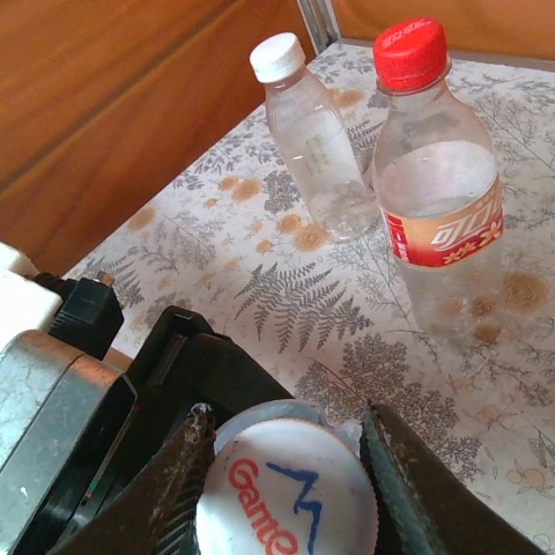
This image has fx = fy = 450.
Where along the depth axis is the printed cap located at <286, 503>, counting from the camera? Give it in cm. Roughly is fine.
7 centimeters
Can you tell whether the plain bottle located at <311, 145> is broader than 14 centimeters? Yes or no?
No
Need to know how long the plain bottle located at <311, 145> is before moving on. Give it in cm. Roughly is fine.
20 centimeters
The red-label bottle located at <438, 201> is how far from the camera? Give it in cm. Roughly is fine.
23 centimeters
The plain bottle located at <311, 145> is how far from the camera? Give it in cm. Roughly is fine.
38 centimeters
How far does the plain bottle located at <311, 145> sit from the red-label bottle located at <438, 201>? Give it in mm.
179 millimeters
